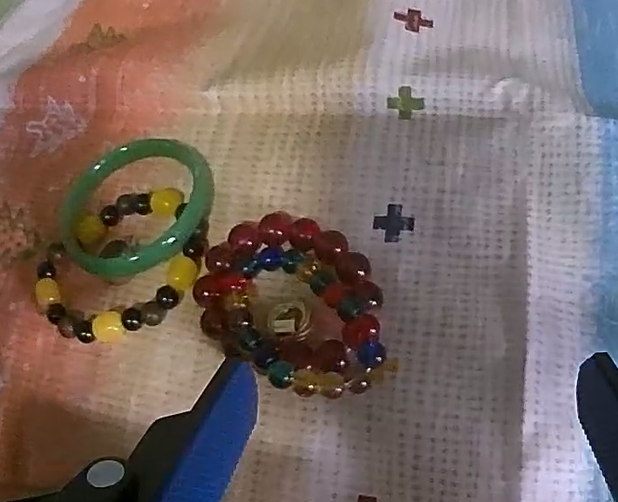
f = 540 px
Question: Tell me the distance from the camera to point (439, 158).
1. 0.115m
2. 0.215m
Answer: 2

Question: Is point (60, 165) further back in the scene than point (536, 104)?
1. No
2. Yes
Answer: 2

Question: If I'm looking through this camera, how far away is point (102, 494)?
1. 0.039m
2. 0.075m
Answer: 2

Question: Can you tell how far point (586, 89) is from the camera?
1. 0.101m
2. 0.996m
3. 0.217m
4. 0.465m
Answer: 3

